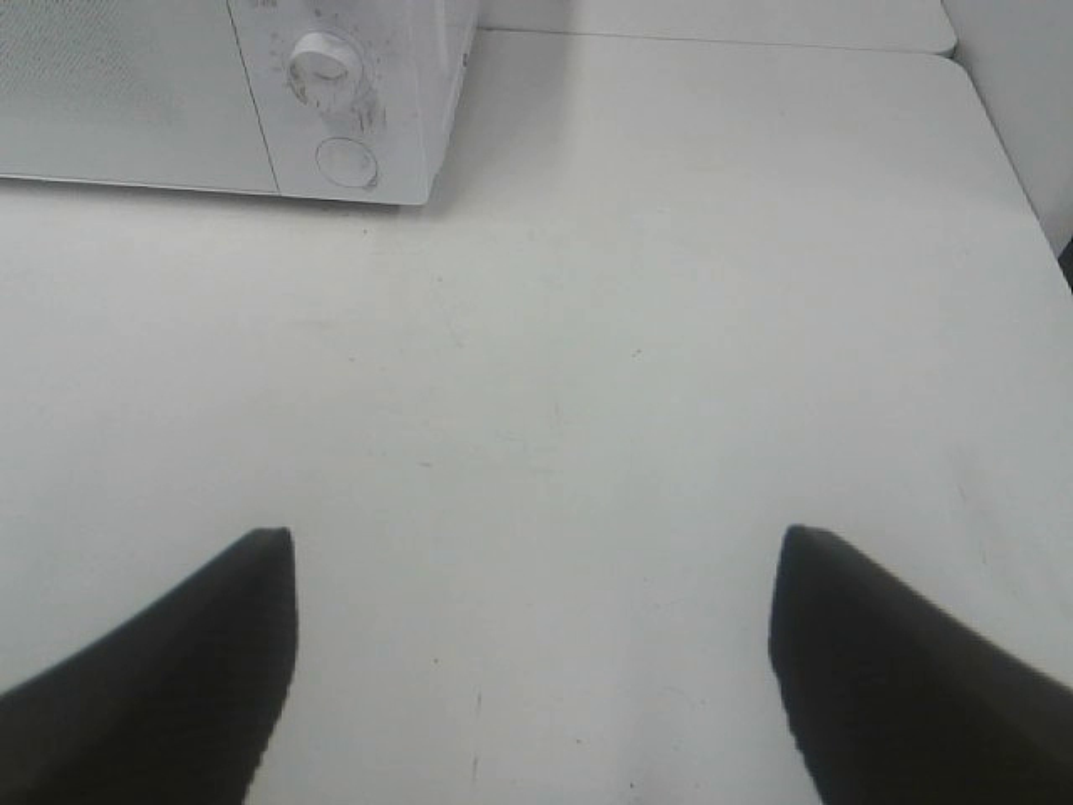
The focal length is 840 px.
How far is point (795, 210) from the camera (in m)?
0.549
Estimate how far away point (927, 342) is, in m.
0.476
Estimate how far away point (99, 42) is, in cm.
44.9
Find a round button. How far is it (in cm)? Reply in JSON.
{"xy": [344, 160], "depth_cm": 49.5}
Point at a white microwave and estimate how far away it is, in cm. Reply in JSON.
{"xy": [307, 99], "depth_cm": 44.5}
